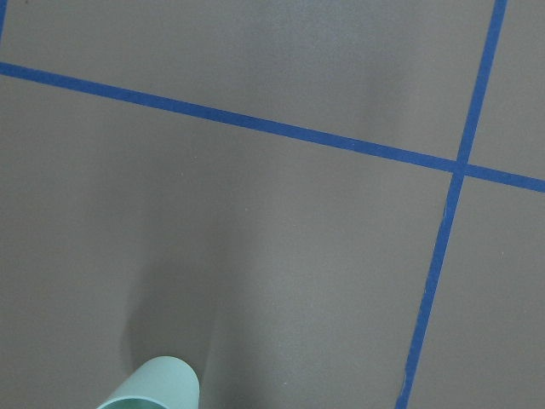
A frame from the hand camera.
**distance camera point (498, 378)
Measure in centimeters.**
34.3 cm

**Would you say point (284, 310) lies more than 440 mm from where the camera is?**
No

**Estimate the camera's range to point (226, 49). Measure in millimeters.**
324 mm

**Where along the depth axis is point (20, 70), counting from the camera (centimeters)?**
32.5 cm

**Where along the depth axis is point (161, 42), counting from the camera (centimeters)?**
32.4 cm

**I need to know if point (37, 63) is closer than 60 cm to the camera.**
Yes

